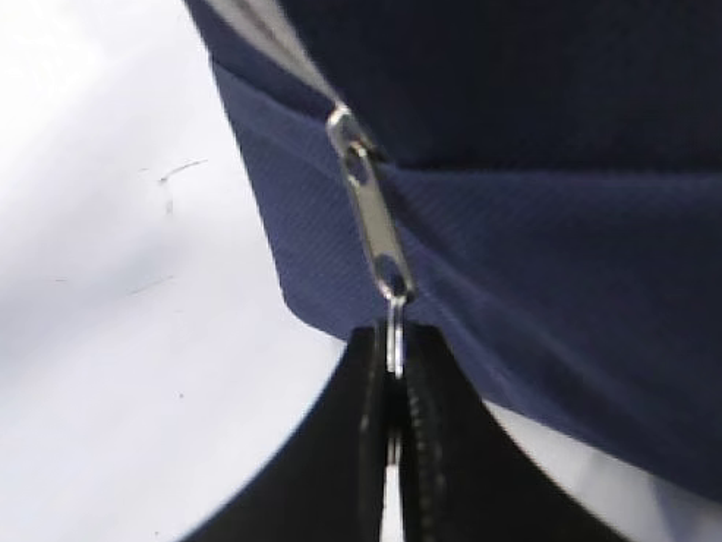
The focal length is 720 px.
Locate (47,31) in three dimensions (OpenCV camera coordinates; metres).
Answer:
(-0.195, -0.150, 0.454)

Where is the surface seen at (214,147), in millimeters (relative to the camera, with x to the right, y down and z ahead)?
(-62, -52, 304)

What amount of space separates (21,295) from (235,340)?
10.2cm

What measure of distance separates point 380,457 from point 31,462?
168 mm

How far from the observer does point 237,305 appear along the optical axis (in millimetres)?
235

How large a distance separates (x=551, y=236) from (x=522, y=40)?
3.2cm

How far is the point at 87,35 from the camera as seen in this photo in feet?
1.413

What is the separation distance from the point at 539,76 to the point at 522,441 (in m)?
0.111

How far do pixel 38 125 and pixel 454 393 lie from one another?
1.103 ft

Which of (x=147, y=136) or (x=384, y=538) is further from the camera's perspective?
(x=147, y=136)

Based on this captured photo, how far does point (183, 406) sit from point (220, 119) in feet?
0.482

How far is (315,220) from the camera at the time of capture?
0.154 m

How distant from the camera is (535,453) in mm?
170

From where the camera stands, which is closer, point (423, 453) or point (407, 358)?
point (423, 453)

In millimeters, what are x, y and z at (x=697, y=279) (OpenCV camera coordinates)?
(45, 1, 94)

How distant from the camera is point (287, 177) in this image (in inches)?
5.84

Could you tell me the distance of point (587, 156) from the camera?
0.091 m

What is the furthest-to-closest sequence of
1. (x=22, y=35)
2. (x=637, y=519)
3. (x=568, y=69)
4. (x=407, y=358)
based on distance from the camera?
(x=22, y=35), (x=637, y=519), (x=407, y=358), (x=568, y=69)

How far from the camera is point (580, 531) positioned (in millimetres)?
66

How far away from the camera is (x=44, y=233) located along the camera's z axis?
0.300 metres

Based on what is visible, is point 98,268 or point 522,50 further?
point 98,268

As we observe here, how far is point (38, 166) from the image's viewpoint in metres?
0.340

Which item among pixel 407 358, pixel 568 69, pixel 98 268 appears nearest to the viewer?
pixel 568 69
